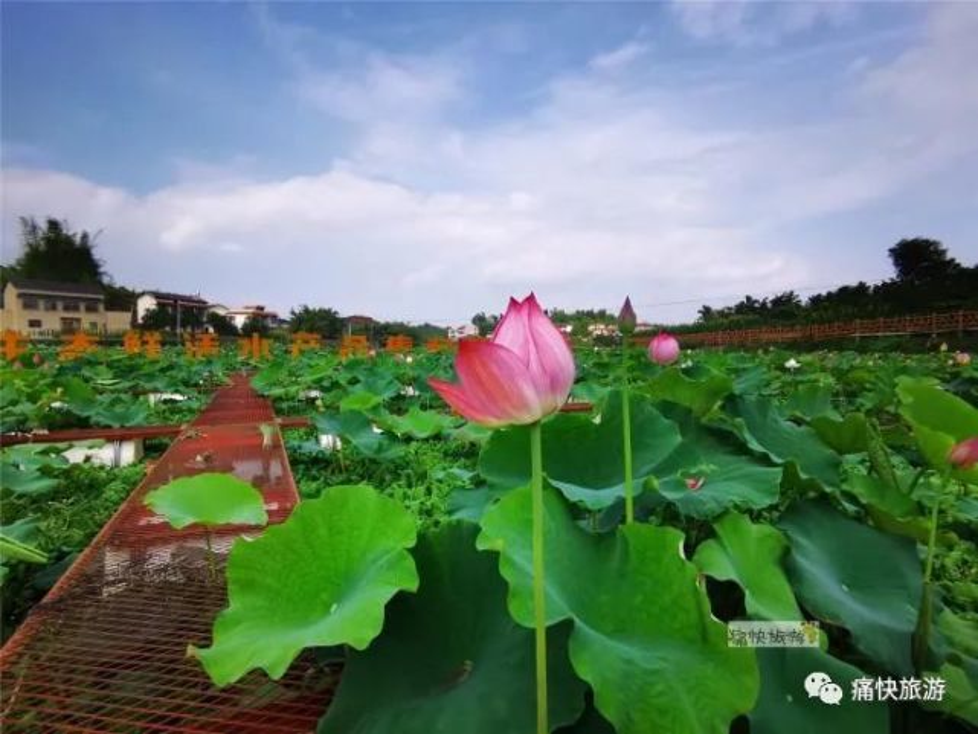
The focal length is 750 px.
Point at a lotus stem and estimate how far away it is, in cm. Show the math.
Location: (928, 585)
Edges: (917, 669), (945, 472)
Span in pixels = √((945 − 917)² + (669 − 472)²) = 199 px
Actual span ≈ 38.0 cm
Depth = focal length × actual span / span in pixels = 750 × 38.0 / 199 = 143.2 cm
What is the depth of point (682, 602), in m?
1.268
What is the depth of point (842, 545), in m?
1.805
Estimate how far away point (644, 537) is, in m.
1.381
